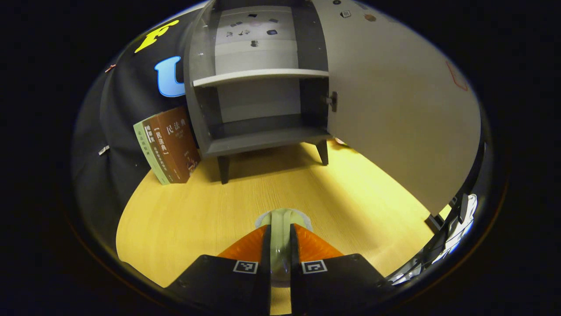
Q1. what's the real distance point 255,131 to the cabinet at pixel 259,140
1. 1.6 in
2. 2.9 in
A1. 2

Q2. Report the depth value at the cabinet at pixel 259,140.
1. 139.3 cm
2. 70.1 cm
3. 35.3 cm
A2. 3

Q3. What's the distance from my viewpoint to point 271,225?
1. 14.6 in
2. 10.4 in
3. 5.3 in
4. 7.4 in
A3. 3

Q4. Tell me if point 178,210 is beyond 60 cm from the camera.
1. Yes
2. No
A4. 2

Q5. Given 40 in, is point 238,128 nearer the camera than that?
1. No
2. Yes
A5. 2

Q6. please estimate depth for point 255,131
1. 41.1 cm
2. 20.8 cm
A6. 1

